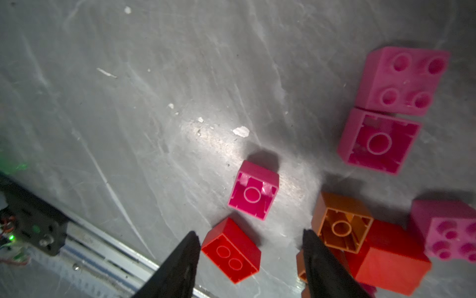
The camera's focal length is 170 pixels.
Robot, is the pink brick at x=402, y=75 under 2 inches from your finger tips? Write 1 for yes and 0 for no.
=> 0
